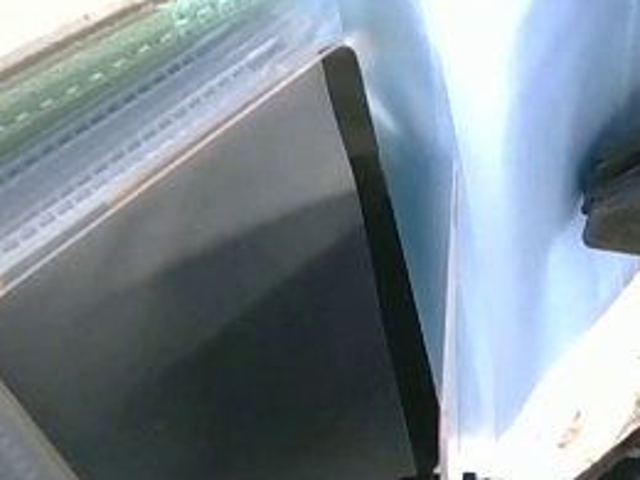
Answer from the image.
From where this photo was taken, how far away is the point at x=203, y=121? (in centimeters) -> About 11.0 centimeters.
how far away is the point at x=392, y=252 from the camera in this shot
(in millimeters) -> The depth is 138 millimeters.
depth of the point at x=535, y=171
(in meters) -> I'd estimate 0.158 meters.
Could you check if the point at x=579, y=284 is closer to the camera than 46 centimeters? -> Yes.
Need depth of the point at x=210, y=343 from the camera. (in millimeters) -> Estimated at 120 millimeters.
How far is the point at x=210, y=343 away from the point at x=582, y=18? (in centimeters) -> Close to 7.7 centimeters.
